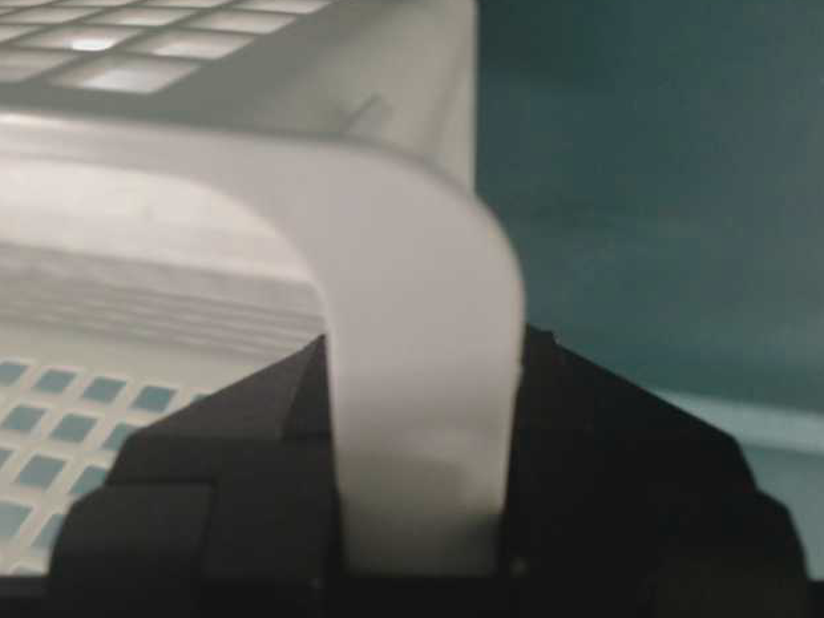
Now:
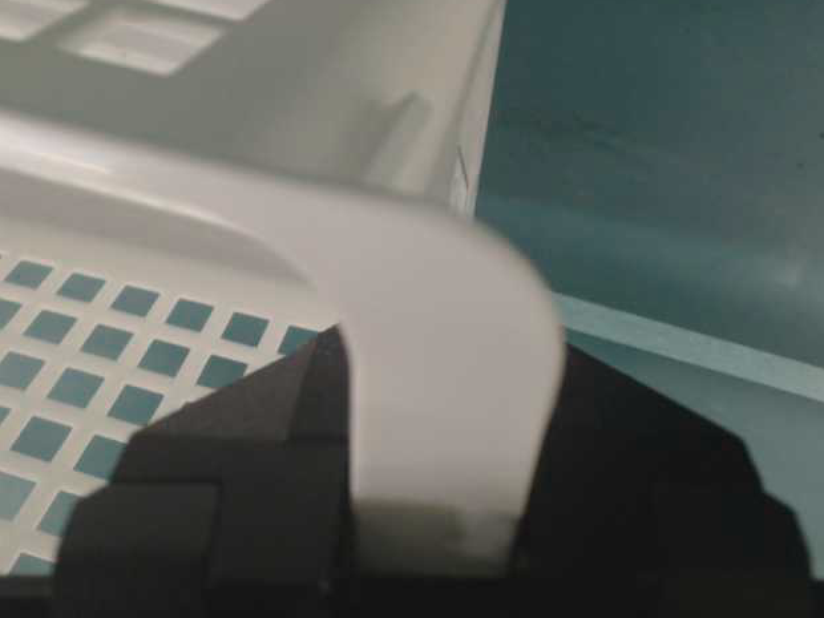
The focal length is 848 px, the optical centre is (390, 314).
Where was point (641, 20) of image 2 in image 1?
[620, 85]
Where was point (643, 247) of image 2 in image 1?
[678, 329]
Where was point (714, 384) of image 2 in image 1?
[795, 465]
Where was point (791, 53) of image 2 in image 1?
[806, 92]
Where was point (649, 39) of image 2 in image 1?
[633, 104]
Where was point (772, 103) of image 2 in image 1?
[796, 150]
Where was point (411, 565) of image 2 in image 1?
moved
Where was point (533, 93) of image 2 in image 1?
[516, 183]
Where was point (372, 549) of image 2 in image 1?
moved
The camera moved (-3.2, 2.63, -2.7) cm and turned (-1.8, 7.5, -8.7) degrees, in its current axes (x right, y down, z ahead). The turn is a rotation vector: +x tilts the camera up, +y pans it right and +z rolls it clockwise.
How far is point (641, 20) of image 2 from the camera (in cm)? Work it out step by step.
Match in image 1: (620, 85)
Lens distortion: small
With the camera's turn undone = (620, 85) rotated by (1.8, -7.5, 8.7) degrees = (539, 92)
Shift in x = 539 - 641 = -102 px
Pixels from centre = 539 - 390 = 149 px
Depth = (focal length * move right - pixels from centre * move ahead) / shift = (848 * (-3.2) - 149 * (-2.7)) / (-102) = (-2713.6 - (-402.3)) / (-102) = -2311.3 / (-102) = 22.7 cm
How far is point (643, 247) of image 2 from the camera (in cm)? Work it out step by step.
Match in image 1: (678, 329)
Lens distortion: small
With the camera's turn undone = (678, 329) rotated by (1.8, -7.5, 8.7) degrees = (556, 336)
Shift in y = 336 - 247 = 89 px
Pixels from centre = 336 - 314 = 22 px
Depth = (focal length * move down - pixels from centre * move ahead) / shift = (848 * 2.63 - 22 * (-2.7)) / 89 = (2230.24 - (-59.4)) / 89 = 2289.64 / 89 = 25.7 cm
